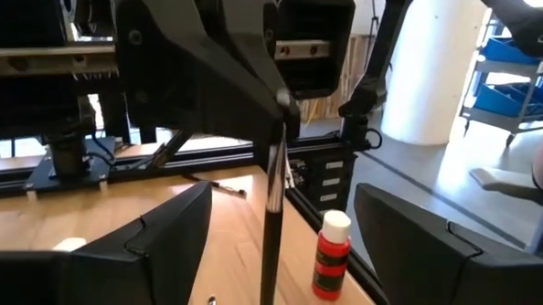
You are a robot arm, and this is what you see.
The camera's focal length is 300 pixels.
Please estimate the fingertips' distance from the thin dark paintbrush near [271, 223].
The fingertips are 13 mm from the thin dark paintbrush near [271, 223].

